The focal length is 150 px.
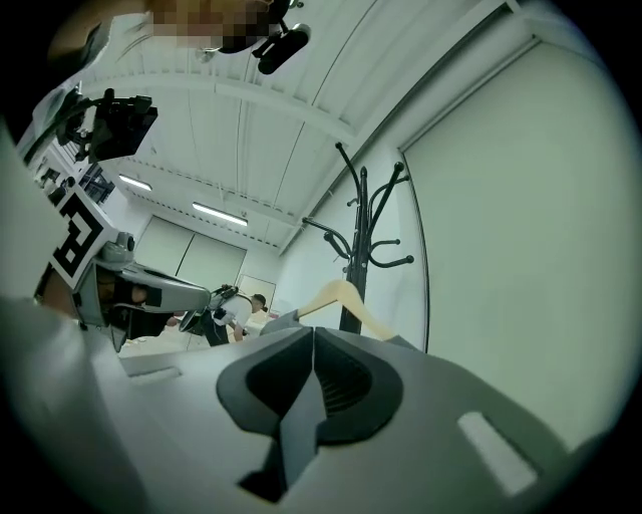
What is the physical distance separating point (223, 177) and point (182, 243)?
2.891 metres

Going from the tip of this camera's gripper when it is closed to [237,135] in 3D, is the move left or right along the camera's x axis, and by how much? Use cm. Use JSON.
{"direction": "left", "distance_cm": 103.8}

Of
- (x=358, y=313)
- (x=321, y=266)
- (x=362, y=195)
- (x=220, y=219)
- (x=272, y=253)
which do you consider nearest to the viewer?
(x=358, y=313)

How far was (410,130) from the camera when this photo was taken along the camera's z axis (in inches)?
36.85

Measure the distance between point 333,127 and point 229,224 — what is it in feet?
11.949

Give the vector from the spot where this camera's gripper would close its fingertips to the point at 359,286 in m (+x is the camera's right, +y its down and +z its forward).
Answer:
(0.109, 0.031, 0.274)

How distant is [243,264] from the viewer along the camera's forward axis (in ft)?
13.010

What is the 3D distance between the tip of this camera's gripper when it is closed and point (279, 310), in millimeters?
1909

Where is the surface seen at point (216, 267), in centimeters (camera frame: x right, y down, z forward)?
(-291.5, 37.4, 373.7)

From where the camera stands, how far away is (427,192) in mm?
793

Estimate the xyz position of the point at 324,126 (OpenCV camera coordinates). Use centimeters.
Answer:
(3.8, -120.0, 118.0)

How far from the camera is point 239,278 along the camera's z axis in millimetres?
3741

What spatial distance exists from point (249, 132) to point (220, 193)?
4.291ft

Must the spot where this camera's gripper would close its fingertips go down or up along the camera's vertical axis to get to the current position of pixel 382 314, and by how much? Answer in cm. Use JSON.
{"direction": "down", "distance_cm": 22.7}

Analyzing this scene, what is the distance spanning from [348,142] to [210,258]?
172.35 inches

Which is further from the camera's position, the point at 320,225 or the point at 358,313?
the point at 320,225

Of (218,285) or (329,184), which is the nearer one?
(329,184)

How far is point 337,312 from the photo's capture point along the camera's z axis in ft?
3.408

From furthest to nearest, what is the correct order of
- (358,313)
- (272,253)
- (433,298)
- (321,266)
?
1. (272,253)
2. (321,266)
3. (433,298)
4. (358,313)

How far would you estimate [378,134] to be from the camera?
1220 mm

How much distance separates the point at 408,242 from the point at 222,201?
302.5cm

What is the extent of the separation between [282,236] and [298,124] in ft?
9.093

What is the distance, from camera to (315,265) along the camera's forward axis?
1.747 meters

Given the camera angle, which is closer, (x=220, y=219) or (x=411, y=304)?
(x=411, y=304)

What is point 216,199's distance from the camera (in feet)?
8.049

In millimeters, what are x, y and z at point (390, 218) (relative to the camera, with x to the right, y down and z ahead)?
(398, -203, 799)

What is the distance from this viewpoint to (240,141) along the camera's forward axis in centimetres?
156.3
